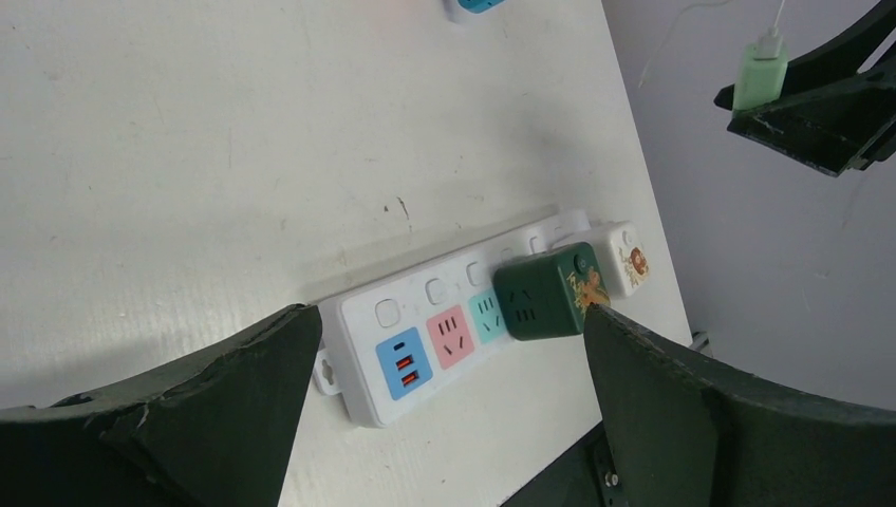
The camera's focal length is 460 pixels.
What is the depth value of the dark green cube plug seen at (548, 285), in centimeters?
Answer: 31.1
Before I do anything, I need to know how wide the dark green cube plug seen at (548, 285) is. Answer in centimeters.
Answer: 7.6
